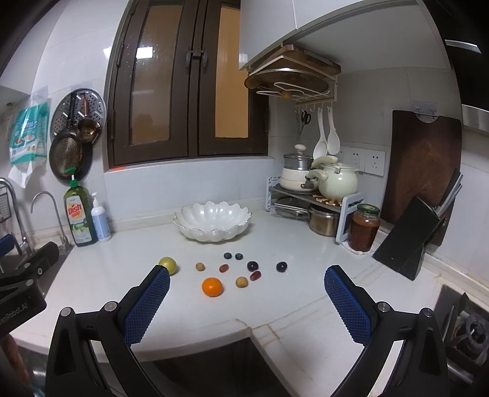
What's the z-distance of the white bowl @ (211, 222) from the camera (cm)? 75.0
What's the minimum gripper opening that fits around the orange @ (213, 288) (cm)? 4.4
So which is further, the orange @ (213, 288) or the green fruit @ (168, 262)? green fruit
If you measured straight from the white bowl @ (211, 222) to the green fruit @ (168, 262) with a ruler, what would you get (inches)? 13.1
